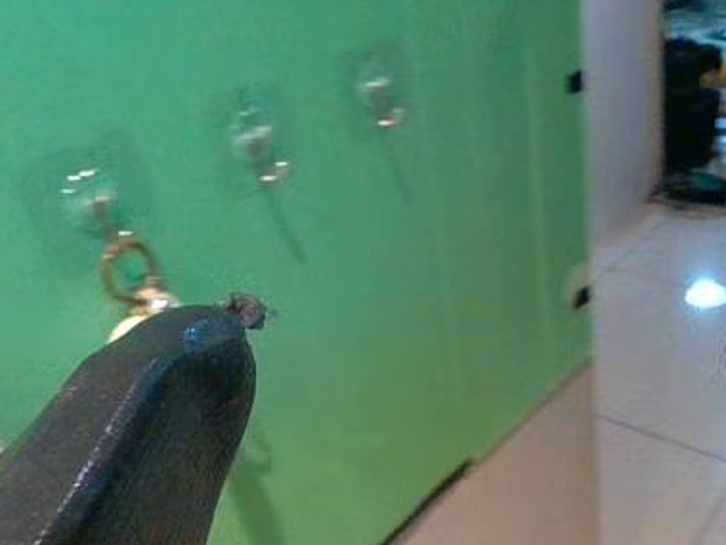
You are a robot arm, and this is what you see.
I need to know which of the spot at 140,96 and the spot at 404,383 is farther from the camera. For the spot at 140,96 versus the spot at 404,383, the deeper object is the spot at 404,383.
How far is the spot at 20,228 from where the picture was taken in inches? The range from the camera to the spot at 20,228 is 11.1 inches.
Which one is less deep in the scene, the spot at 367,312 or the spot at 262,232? When the spot at 367,312 and the spot at 262,232 are compared by distance to the camera, the closer is the spot at 262,232.
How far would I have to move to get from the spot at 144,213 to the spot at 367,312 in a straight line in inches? The Euclidean distance from the spot at 144,213 to the spot at 367,312 measures 6.0 inches.
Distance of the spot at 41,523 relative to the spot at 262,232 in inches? As the crow flies, the spot at 262,232 to the spot at 41,523 is 11.9 inches.
